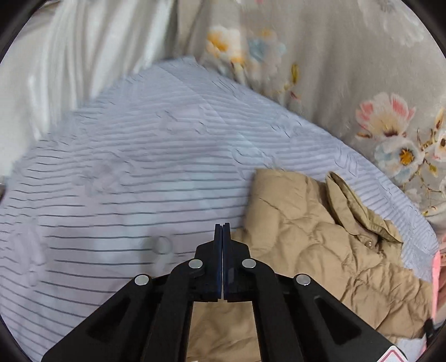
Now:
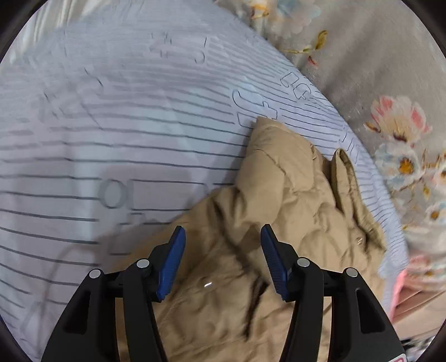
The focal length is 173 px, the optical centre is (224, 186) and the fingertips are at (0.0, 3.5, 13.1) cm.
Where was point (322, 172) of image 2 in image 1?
[315, 198]
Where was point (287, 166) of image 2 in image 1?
[280, 204]
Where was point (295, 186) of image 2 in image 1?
[288, 217]
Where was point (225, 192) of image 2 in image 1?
[237, 232]
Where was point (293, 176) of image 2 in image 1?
[286, 210]
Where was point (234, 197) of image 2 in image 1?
[243, 235]
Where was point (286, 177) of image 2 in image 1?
[280, 212]
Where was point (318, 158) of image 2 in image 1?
[313, 186]
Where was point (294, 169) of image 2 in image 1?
[286, 205]
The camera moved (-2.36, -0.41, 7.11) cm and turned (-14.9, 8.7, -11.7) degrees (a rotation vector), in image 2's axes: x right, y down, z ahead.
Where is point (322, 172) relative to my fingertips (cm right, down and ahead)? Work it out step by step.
In image 1: (315, 198)
Lens distortion: large, but it has little effect on this depth
With the camera's turn undone = (315, 198) rotated by (14.9, -8.7, 11.7) degrees = (284, 168)
Shift in x = 284 - 322 = -38 px
Pixels from centre = 284 - 224 = 60 px
Depth = (focal length * move right - pixels from centre * move ahead) / shift = (173 * (-2.36) - 60 * 7.11) / (-38) = (-408.28 - 426.6) / (-38) = -834.88 / (-38) = 22.0 cm
Right of the camera ~ 14.1 cm
Down from the camera ~ -2.0 cm
From the fingertips = (right, down, depth) - fingertips = (14.1, -2.0, 22.0) - (0.0, 3.5, 13.1) = (14.1, -5.5, 8.9) cm
Between the fingers? no
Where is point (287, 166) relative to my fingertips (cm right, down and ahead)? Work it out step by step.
In image 1: (280, 204)
Lens distortion: small
With the camera's turn undone = (280, 204) rotated by (14.9, -8.7, 11.7) degrees = (252, 167)
Shift in x = 252 - 287 = -35 px
Pixels from centre = 252 - 224 = 28 px
Depth = (focal length * move right - pixels from centre * move ahead) / shift = (173 * (-2.36) - 28 * 7.11) / (-35) = (-408.28 - 199.08) / (-35) = -607.36 / (-35) = 17.4 cm
Right of the camera ~ 6.7 cm
Down from the camera ~ -2.2 cm
From the fingertips = (right, down, depth) - fingertips = (6.7, -2.2, 17.4) - (0.0, 3.5, 13.1) = (6.7, -5.7, 4.3) cm
Between the fingers? no
